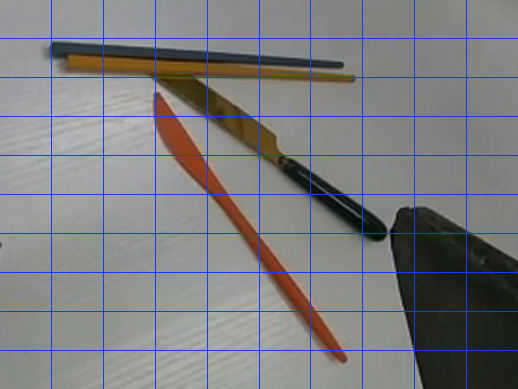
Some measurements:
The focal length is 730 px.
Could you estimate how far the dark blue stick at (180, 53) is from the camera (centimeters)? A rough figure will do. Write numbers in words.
Forty centimetres
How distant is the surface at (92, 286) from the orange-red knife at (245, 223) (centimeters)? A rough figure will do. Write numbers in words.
Nine centimetres
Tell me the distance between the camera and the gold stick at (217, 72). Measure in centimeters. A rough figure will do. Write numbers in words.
Forty-one centimetres
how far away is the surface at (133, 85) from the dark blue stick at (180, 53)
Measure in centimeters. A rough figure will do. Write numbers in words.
Three centimetres
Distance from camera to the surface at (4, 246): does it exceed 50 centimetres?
No
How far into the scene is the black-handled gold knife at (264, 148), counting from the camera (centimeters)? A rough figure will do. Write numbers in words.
Forty-three centimetres
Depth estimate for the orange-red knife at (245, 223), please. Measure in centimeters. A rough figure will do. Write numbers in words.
Forty-two centimetres
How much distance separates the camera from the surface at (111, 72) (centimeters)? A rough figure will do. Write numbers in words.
Thirty-eight centimetres
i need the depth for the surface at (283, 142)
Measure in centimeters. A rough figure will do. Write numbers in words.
Forty-four centimetres
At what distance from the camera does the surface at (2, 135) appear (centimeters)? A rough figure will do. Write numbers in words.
Thirty-five centimetres
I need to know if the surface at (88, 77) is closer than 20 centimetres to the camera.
No
